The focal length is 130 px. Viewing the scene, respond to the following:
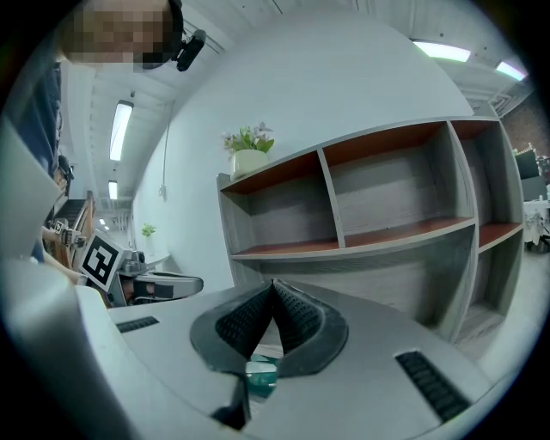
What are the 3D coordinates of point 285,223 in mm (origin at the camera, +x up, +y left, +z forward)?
(-21, -34, 425)

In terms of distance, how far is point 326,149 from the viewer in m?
0.249

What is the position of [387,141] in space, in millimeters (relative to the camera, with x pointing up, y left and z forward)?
(174, -255, 216)

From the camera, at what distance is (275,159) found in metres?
0.433

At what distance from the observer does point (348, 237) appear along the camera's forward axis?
12.12 inches

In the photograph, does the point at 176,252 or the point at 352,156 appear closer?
the point at 352,156

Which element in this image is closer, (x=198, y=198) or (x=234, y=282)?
(x=234, y=282)

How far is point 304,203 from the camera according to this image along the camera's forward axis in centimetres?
39.4

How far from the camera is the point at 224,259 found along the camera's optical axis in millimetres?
585

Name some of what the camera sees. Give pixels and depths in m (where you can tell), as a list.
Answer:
- green tissue pack [259, 376]
- wooden shelf [390, 242]: 0.186 m

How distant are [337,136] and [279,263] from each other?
45.5cm

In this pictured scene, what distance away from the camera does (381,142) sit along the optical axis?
0.221 meters

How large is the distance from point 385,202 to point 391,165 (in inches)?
4.13

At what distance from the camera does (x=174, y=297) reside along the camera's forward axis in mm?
139

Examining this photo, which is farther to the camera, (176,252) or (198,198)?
(176,252)

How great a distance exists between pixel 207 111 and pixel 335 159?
89.9 centimetres

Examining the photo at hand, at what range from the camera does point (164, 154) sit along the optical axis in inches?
40.75

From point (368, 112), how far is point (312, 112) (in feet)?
0.592
